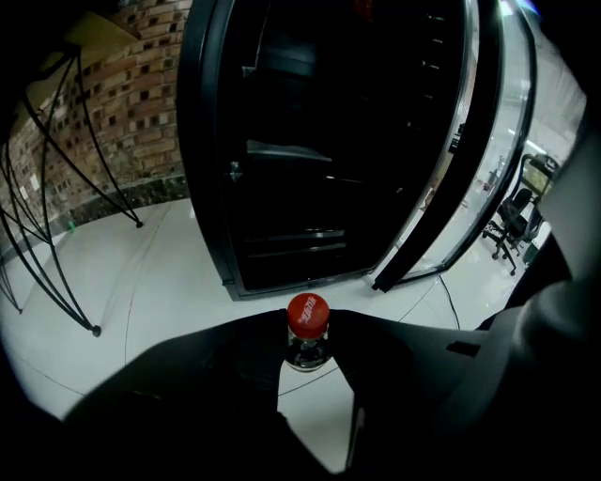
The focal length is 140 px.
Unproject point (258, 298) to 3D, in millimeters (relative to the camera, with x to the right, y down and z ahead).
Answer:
(-111, 151, 329)

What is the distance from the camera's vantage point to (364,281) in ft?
1.302

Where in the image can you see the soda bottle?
(308, 313)

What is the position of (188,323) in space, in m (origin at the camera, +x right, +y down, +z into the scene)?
(-0.272, 0.204, 0.250)

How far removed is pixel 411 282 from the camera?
1.358 feet

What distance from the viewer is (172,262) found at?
34.2 cm

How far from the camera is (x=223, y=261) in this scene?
213 millimetres

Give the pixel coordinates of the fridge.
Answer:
[310, 141]

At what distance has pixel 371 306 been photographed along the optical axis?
33.8 centimetres

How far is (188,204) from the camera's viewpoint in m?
0.525

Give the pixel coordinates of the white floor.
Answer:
(168,272)

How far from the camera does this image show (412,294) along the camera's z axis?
14.97 inches

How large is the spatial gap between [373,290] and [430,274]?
0.318 m

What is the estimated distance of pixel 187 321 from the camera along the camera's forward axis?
0.827 feet
